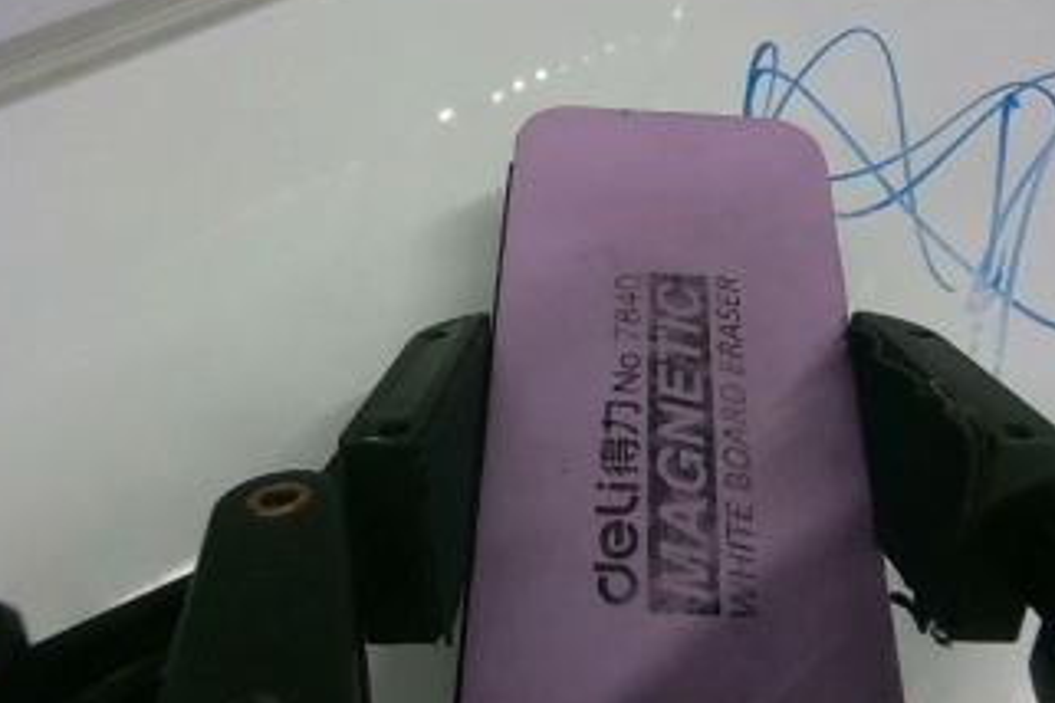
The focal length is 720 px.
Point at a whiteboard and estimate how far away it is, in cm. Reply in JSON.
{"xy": [198, 228], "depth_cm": 13.7}
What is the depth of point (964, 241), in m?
0.144
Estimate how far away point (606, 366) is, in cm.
8.7
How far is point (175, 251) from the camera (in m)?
0.135
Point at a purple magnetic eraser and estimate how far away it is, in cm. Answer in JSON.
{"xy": [681, 615], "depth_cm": 7.6}
